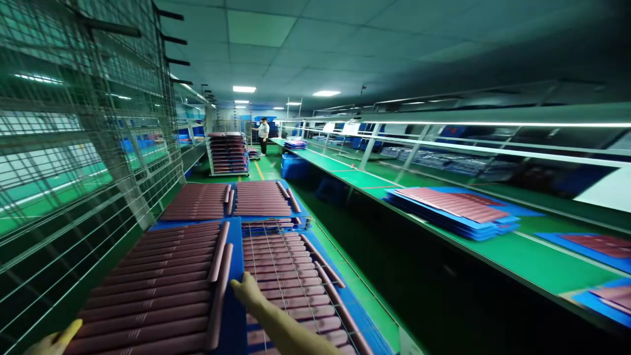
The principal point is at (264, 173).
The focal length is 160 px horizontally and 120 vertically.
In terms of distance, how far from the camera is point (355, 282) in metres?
1.20

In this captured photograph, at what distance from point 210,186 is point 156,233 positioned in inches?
20.37

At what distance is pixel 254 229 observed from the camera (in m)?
0.77

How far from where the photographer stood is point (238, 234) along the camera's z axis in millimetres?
577

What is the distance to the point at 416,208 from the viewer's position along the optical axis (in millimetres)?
1042

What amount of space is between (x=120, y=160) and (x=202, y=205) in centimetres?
46.1

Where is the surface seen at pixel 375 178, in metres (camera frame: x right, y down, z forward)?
(1.221, 0.066, 1.710)

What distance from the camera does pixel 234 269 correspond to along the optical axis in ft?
1.46

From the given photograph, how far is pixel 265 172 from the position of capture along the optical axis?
4201mm

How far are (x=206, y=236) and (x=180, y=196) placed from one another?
1.626 feet

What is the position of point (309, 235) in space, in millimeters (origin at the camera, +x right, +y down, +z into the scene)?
(209, 370, 708)

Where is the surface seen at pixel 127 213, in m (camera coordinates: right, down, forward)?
(-0.464, 0.177, 0.530)

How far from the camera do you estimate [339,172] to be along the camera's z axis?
189.4 centimetres

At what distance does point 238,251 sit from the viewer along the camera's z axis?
0.51 meters

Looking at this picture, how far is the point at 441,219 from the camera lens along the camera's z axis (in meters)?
0.93

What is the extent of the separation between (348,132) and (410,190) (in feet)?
3.67
